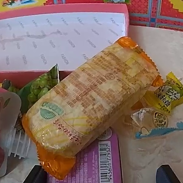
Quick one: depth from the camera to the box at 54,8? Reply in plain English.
I'd say 10.1in.
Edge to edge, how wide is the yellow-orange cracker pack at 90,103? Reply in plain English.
About 1.6in across.
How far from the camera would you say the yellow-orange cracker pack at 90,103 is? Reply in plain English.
It's roughly 4.1in from the lens.
